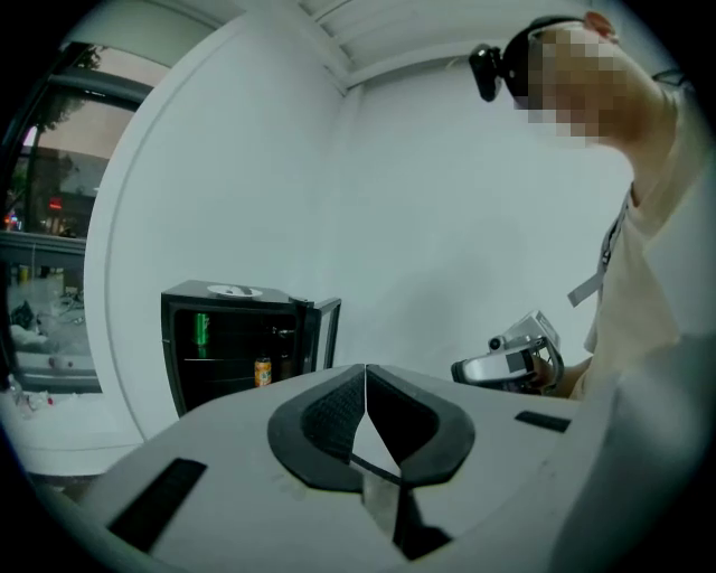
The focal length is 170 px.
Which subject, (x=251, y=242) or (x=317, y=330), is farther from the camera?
(x=251, y=242)

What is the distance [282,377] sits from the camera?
53.2 centimetres

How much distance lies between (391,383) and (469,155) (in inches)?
36.89

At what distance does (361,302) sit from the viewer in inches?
31.19

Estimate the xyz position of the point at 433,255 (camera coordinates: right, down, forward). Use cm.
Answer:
(29.4, -11.5, 64.8)

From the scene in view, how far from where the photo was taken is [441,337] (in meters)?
0.61

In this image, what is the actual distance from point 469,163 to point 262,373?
1.20 m

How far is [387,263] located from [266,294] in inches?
19.77

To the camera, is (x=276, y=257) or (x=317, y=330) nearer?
(x=317, y=330)

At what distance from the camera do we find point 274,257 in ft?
2.55

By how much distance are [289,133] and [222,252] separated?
73.0 cm

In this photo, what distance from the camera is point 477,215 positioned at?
56.8 centimetres

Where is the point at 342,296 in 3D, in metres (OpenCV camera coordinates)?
(-0.091, 0.060, 0.848)

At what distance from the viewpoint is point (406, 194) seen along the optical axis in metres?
0.72

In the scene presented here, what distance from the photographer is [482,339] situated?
21.04 inches

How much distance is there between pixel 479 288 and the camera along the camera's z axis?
21.88 inches

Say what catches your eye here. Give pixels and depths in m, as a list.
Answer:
- orange can [263,370]: 0.527 m

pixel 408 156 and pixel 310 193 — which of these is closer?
pixel 408 156
